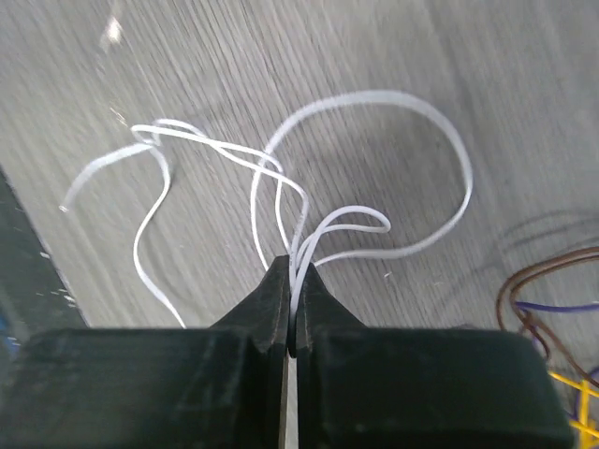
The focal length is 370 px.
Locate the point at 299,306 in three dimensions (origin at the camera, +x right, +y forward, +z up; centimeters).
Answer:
(0.0, 9.7, -2.2)

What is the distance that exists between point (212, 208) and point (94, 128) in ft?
0.236

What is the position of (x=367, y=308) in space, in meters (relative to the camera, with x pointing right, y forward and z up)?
(0.031, 0.173, -0.040)

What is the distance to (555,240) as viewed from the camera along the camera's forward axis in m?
0.147

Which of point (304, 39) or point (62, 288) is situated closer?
point (304, 39)

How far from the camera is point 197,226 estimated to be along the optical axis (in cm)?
18.1

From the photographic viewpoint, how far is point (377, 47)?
5.65 inches

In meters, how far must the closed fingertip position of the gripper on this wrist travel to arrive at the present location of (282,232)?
0.027

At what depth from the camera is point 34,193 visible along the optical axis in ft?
0.649

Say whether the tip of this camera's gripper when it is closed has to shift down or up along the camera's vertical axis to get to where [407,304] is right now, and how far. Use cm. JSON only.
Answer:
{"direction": "down", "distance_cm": 1.9}

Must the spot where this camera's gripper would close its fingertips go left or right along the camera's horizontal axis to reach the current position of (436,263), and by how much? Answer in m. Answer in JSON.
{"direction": "right", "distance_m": 0.062}

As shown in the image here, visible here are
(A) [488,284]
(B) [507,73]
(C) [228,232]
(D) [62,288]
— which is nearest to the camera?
(B) [507,73]

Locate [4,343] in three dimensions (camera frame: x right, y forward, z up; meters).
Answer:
(-0.188, 0.230, -0.076)

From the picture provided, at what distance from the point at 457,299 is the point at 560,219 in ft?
0.172

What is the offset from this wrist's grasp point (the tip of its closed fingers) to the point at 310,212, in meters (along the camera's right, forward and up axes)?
(0.007, 0.018, 0.023)

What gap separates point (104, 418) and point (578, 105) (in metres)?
0.169

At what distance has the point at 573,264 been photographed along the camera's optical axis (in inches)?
5.83

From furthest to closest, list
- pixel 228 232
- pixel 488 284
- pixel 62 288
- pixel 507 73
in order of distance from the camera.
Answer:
pixel 62 288, pixel 228 232, pixel 488 284, pixel 507 73

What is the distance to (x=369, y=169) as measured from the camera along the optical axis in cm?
15.6

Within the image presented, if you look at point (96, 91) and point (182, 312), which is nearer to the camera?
point (96, 91)

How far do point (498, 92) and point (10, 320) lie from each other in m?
0.291

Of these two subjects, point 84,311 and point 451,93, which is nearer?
point 451,93

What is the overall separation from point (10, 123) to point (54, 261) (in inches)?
3.01

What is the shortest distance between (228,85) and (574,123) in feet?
0.453

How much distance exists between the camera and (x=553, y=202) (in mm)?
144

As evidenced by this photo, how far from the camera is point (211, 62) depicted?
15.9 cm

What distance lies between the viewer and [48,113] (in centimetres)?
18.3
